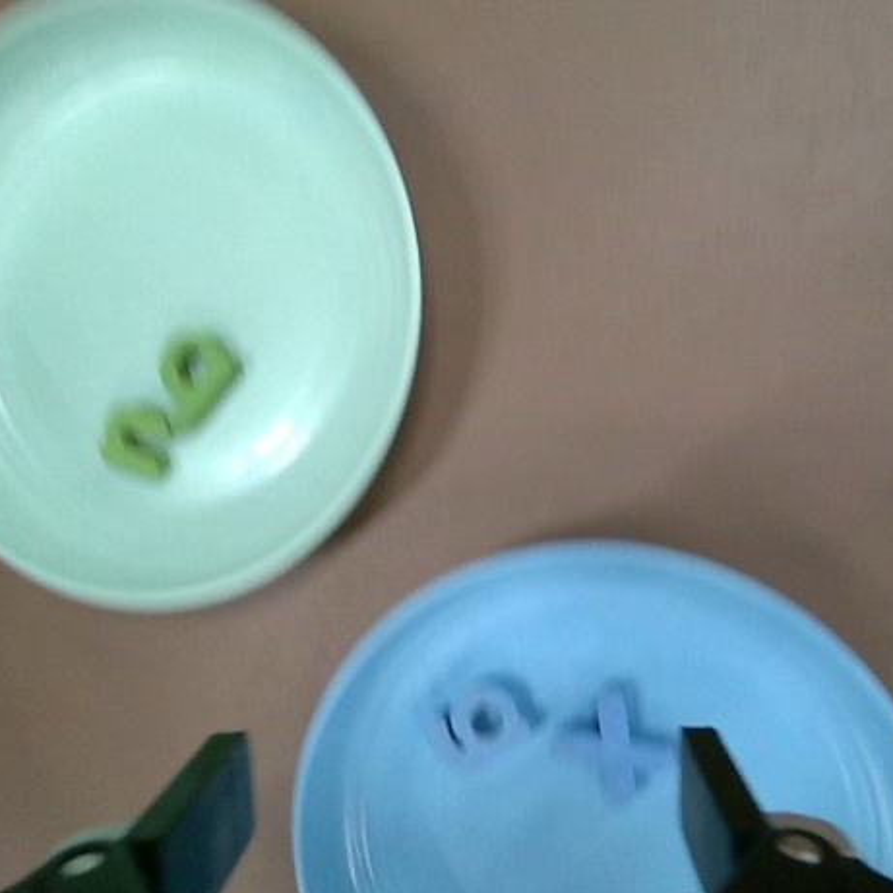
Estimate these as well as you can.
In normalised coordinates running from -1 at the left edge to +1 at the right edge, is the blue plus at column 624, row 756's horizontal coordinate positive or negative? positive
After flipping this image so left swaps with right, is the blue plus on the left or right? left
